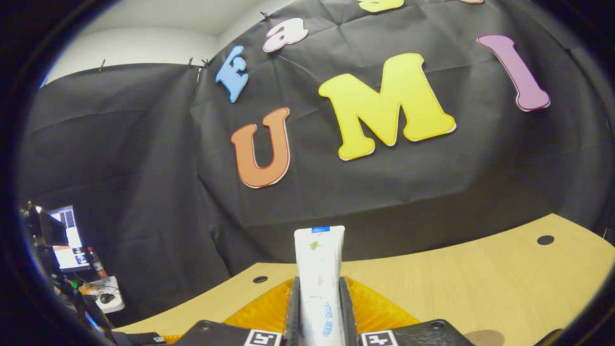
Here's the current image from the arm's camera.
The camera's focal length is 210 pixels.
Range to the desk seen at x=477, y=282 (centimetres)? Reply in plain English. Roughly 24.0 cm from the viewpoint.
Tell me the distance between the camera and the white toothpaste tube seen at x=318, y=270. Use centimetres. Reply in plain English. Roughly 12.3 cm from the viewpoint.
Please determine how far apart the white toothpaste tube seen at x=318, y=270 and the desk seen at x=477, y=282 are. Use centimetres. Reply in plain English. Straight line: 38.1 cm.
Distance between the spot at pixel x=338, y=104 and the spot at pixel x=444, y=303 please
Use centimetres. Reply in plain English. Straight line: 67.7 cm.
